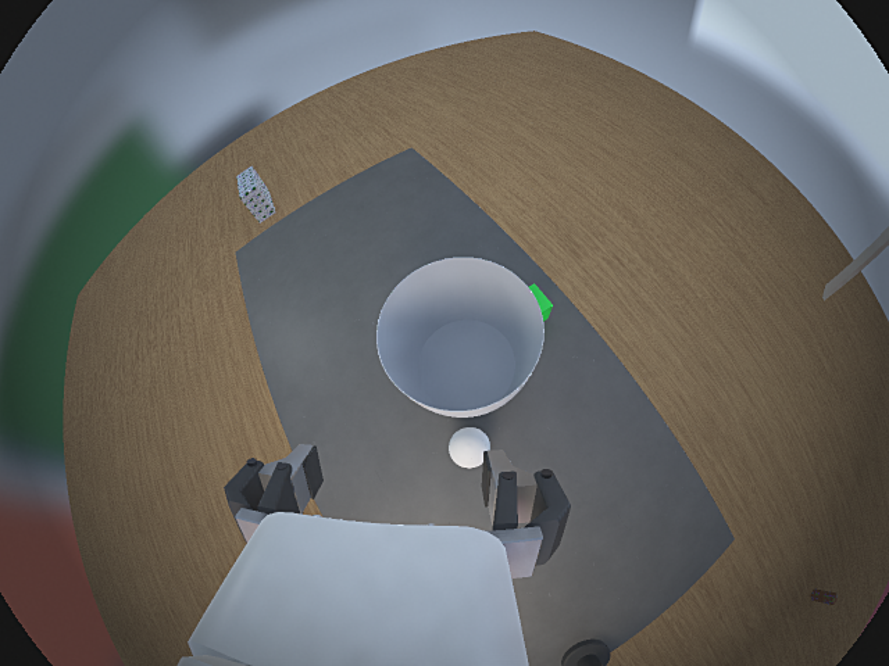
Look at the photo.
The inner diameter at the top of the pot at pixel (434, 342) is 22.6 centimetres.
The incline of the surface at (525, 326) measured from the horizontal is 82 deg.
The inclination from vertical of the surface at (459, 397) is 90 deg.
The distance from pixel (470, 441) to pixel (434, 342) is 21.1 centimetres.
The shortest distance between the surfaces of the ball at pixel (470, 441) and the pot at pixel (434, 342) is 1.8 centimetres.
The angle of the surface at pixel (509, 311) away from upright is 10 deg.
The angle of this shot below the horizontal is 66 deg.
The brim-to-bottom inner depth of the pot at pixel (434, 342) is 16.6 centimetres.
